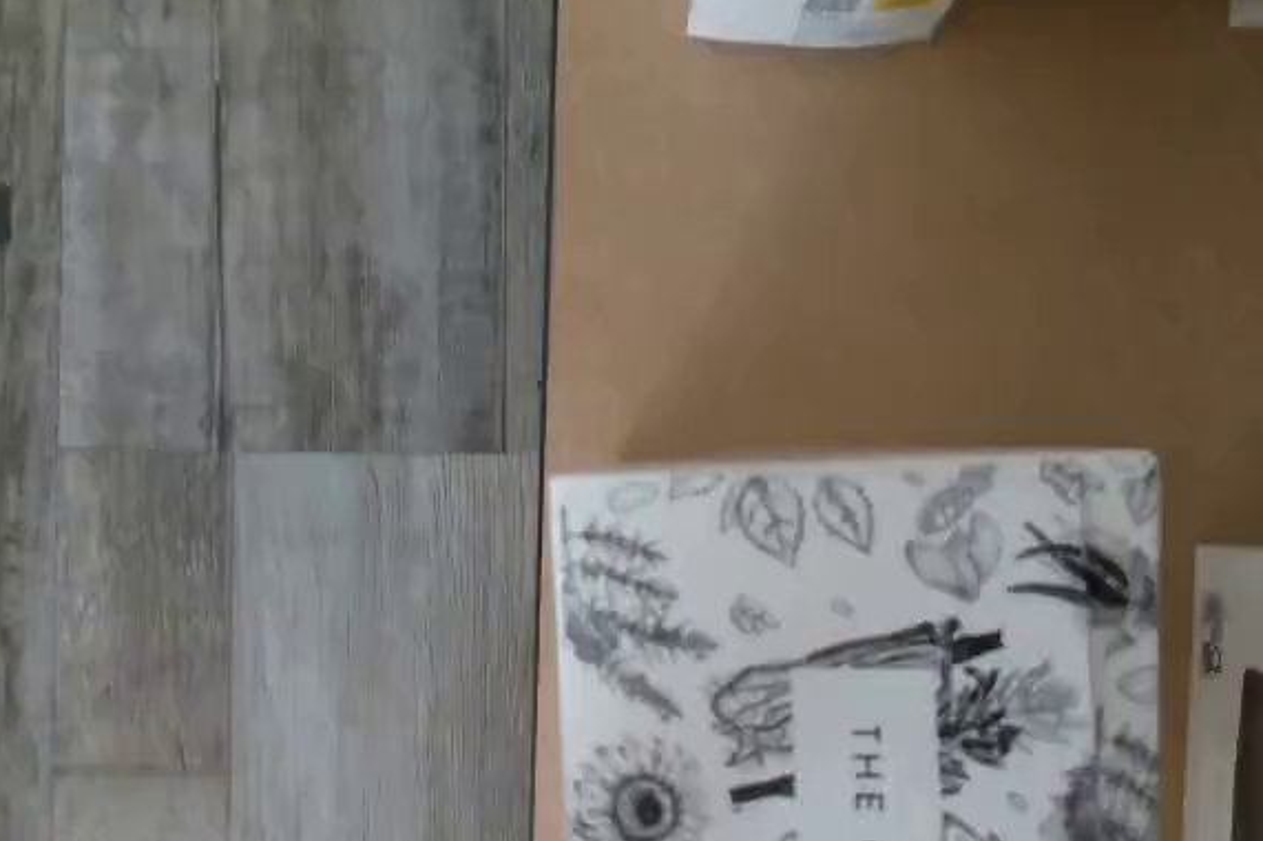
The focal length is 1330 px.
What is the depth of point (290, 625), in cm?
40.1
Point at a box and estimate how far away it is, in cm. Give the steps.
Position in the image: (854, 707)
Edges: (562, 699), (1155, 699)
Size in pixels = 1155 - 562 = 593 px
Physical size ≈ 6.1 cm
Depth = focal length · physical size / size in pixels = 1330 · 6.1 / 593 = 13.7 cm
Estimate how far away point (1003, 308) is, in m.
0.319
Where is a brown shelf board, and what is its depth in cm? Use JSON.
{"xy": [799, 262], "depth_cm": 32.2}
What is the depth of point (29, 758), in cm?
40.3
